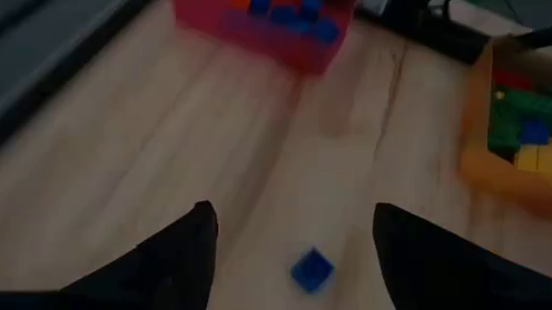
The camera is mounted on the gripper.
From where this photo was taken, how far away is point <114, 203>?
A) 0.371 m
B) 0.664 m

A

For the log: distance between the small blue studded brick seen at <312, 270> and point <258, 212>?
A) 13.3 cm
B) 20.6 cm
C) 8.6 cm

C

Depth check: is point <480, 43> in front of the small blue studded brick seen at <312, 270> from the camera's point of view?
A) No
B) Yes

A

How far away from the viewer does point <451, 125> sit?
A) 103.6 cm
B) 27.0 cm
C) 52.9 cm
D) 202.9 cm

C

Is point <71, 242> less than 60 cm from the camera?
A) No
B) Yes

B

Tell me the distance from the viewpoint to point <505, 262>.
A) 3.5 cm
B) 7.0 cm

B

